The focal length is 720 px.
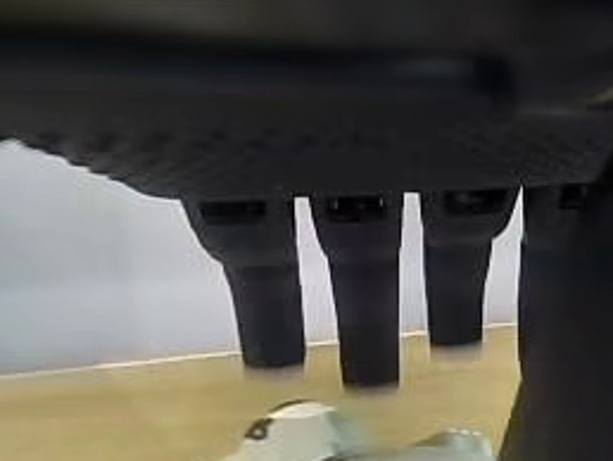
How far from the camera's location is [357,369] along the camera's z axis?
6.72 inches

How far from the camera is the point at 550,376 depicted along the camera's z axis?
0.070 m

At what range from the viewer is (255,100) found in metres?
0.065

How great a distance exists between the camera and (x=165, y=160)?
85mm

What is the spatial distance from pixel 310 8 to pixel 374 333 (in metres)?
0.116

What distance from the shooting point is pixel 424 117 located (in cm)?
6.8

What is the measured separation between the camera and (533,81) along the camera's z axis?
5.9 centimetres

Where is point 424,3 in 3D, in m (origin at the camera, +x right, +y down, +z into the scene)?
(0.009, -0.017, 0.054)

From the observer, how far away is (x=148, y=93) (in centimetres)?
6.5

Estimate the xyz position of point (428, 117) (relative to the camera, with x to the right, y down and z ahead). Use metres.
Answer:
(0.012, -0.011, 0.068)

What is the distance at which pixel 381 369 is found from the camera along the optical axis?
0.559ft

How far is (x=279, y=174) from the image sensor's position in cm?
8.7

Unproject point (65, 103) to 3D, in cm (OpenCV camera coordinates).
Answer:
(-2.0, -1.1, 6.7)
